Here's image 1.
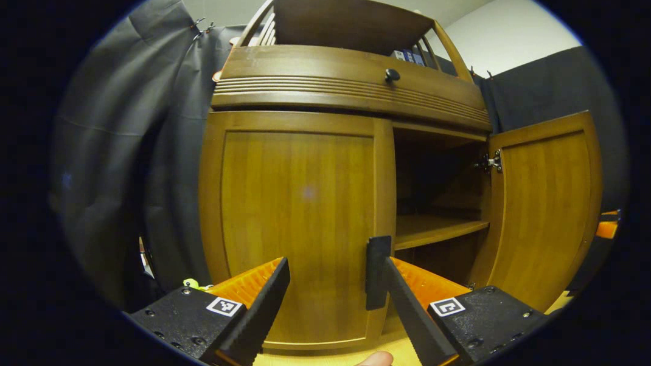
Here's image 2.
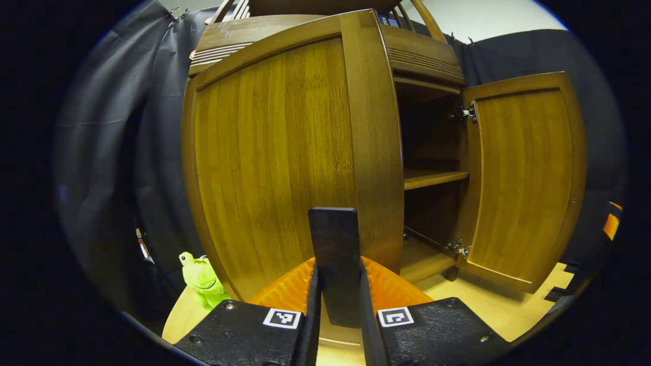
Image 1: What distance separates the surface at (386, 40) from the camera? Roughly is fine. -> Roughly 48 cm.
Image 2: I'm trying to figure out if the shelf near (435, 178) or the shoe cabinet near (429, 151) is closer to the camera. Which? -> The shelf.
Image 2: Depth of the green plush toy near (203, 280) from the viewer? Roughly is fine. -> Roughly 32 cm.
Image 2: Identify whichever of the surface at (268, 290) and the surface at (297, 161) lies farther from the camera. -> The surface at (297, 161).
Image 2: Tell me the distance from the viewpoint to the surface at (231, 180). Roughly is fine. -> Roughly 19 cm.
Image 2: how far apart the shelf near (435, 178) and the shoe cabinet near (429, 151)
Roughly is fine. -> Roughly 17 cm.
